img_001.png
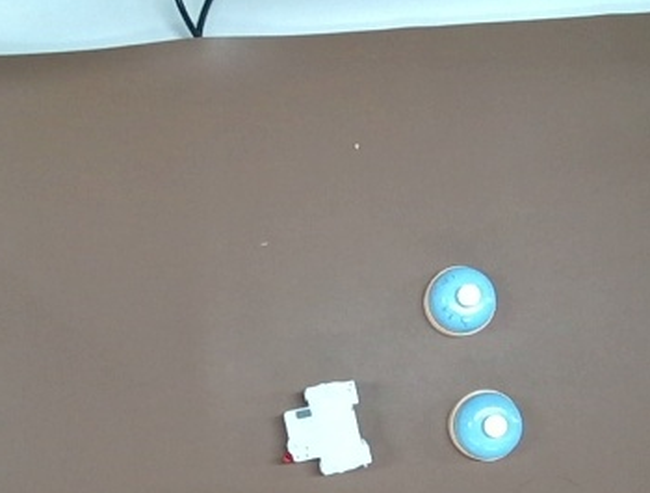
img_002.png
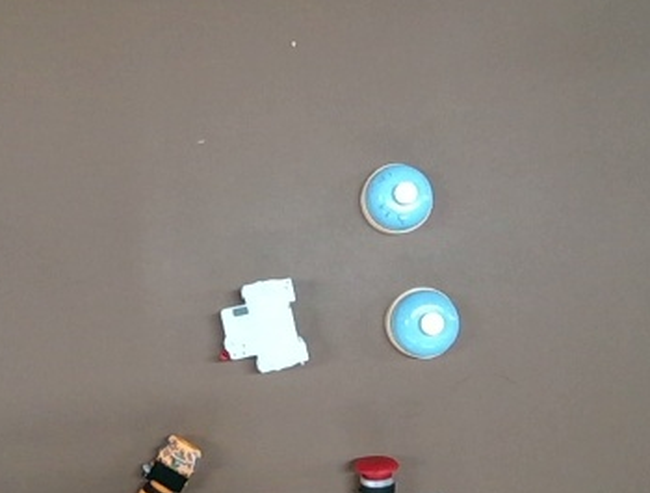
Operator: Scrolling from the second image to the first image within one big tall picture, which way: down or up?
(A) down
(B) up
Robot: B
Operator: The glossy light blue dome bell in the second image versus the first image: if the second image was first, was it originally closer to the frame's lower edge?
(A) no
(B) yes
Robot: A
